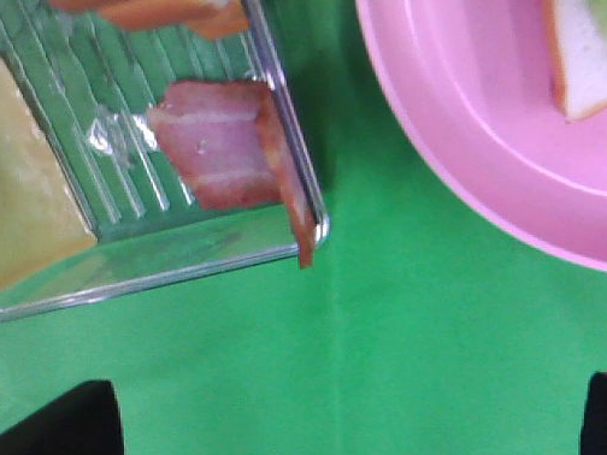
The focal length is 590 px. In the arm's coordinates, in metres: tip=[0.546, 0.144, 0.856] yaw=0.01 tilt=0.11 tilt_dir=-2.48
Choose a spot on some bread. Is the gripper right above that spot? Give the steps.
Bread: pixel (591, 77)
Where the gripper would land: (373, 212)
Gap right in the image ~ 0.067 m
Gap up in the image ~ 0.056 m
Image right, in the arm's axes = (cos(yaw), sin(yaw)) = (cos(0.01), sin(0.01)) = (1.000, 0.010)
Image up, in the arm's axes = (-sin(yaw), cos(yaw)) = (-0.010, 1.000)
Move = gap right * image right + gap up * image up = 0.067 * (1.000, 0.010) + 0.056 * (-0.010, 1.000) = (0.066, 0.057) m
Target = tip + move = (0.546, 0.144) + (0.066, 0.057) = (0.612, 0.201) m
Length of the move = sqrt(0.066**2 + 0.057**2) = 0.087 m
Lined up (within 0.02 m)? 0.087 >= 0.02, so no
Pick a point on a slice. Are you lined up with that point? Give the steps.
Slice: pixel (28, 225)
Where the gripper would land: (373, 212)
Gap right in the image ~ -0.131 m
Gap up in the image ~ -0.006 m
Image right, in the arm's axes = (cos(yaw), sin(yaw)) = (cos(0.01), sin(0.01)) = (1.000, 0.010)
Image up, in the arm's axes = (-sin(yaw), cos(yaw)) = (-0.010, 1.000)
Move = gap right * image right + gap up * image up = -0.131 * (1.000, 0.010) + (-0.006) * (-0.010, 1.000) = (-0.131, -0.007) m
Target = tip + move = (0.546, 0.144) + (-0.131, -0.007) = (0.415, 0.137) m
Length of the move = sqrt((-0.131)**2 + (-0.007)**2) = 0.131 m
Lined up (within 0.02 m)? 0.131 >= 0.02, so no
